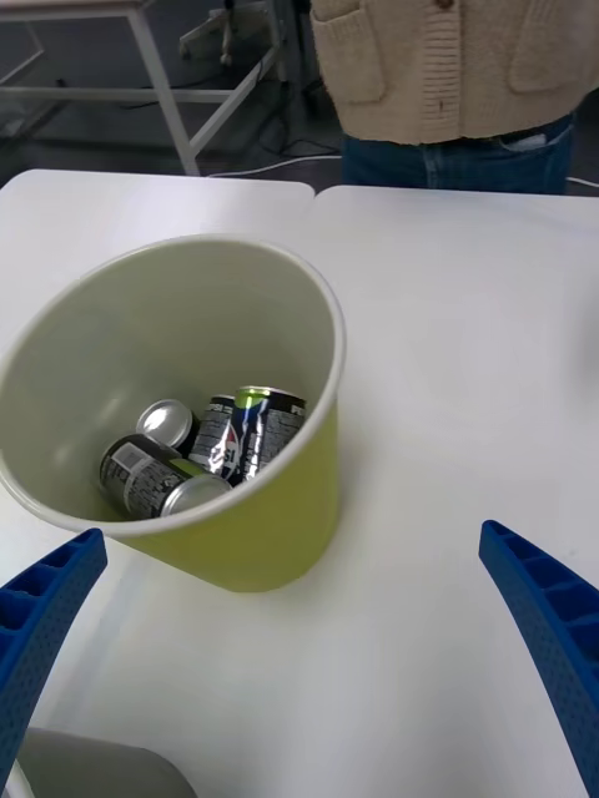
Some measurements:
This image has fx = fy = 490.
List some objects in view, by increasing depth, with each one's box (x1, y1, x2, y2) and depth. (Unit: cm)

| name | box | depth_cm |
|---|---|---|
| black soda can | [100, 434, 231, 520] | 33.3 |
| yellow-green bucket | [0, 237, 346, 591] | 37.8 |
| black soda can | [221, 385, 306, 486] | 38.3 |
| black soda can | [188, 395, 235, 475] | 38.6 |
| black soda can | [136, 399, 200, 456] | 40.7 |
| white metal table frame | [0, 0, 281, 176] | 184.1 |

